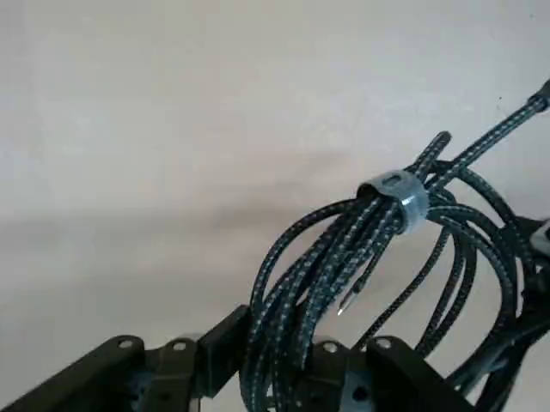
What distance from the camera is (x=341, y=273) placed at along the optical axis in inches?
4.55

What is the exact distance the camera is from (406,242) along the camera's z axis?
33.5cm

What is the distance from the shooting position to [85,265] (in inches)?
11.97

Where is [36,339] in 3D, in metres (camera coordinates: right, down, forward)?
(-0.223, 0.120, 0.308)

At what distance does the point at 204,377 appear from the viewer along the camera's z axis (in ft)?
0.28

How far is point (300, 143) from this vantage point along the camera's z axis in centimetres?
31.1

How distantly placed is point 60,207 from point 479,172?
1.311ft

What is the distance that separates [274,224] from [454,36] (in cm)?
24.6

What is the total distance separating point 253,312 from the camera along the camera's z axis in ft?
0.44

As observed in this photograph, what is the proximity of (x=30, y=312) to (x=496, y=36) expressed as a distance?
0.51 metres

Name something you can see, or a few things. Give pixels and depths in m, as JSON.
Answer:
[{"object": "grey clip", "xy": [397, 192], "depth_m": 0.119}]

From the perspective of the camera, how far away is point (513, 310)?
139 mm

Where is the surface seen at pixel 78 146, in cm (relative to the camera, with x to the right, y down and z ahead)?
(-17.3, -5.6, 28.9)

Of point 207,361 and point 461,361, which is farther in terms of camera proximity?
point 461,361

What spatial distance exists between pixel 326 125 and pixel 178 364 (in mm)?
260

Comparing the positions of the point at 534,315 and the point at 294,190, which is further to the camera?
the point at 294,190

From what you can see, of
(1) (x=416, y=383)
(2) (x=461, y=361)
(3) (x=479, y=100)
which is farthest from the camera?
(2) (x=461, y=361)

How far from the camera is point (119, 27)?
27.9 cm
